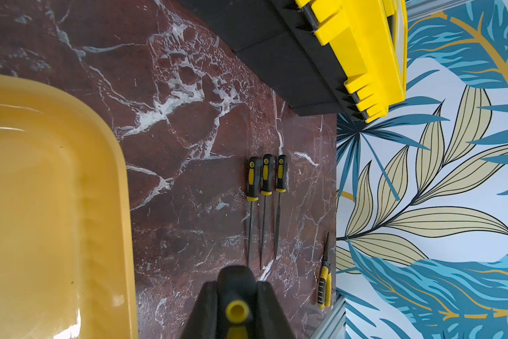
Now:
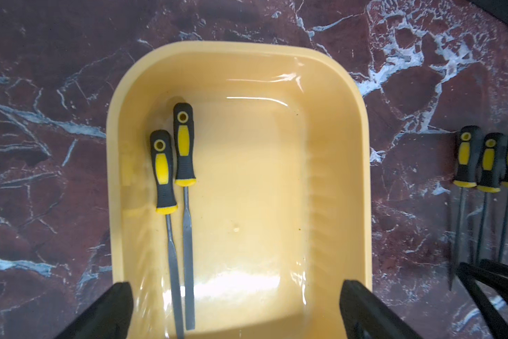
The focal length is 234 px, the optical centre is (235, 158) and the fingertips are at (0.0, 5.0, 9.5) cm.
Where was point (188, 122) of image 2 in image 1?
out of view
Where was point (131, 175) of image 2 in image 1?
out of view
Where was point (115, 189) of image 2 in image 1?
out of view
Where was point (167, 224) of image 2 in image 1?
out of view
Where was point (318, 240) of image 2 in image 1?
[95, 290]
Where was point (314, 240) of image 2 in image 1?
[91, 290]
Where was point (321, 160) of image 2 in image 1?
[90, 201]
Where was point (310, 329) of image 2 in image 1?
out of view
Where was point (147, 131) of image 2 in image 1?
out of view
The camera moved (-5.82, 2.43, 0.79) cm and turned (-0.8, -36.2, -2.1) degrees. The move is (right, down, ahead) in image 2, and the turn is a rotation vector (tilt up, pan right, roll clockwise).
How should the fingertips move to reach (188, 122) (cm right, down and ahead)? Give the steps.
Match in image 1: out of view, so can't triangulate
Depth ≈ 18.1 cm
Right of the camera ≈ -3.7 cm
Down from the camera ≈ -2.6 cm
From the fingertips = (right, down, depth) − fingertips = (-3.7, -2.6, 18.1) − (0.0, 5.0, 9.5) = (-3.7, -7.6, 8.6) cm
Would closing now pinch that exact spot? no
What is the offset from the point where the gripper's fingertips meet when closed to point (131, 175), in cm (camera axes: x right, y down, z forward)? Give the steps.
Match in image 1: out of view, so can't triangulate
Depth ≈ 15.4 cm
Right of the camera = (x − centre x) × depth / focal length = (131 − 235) × 15.4 / 234 = -6.8 cm
Down from the camera = (y − centre y) × depth / focal length = (175 − 158) × 15.4 / 234 = 1.1 cm
From the fingertips = (right, down, depth) − fingertips = (-6.8, 1.1, 15.4) − (0.0, 5.0, 9.5) = (-6.8, -3.9, 5.9) cm
Would closing now pinch that exact spot? no
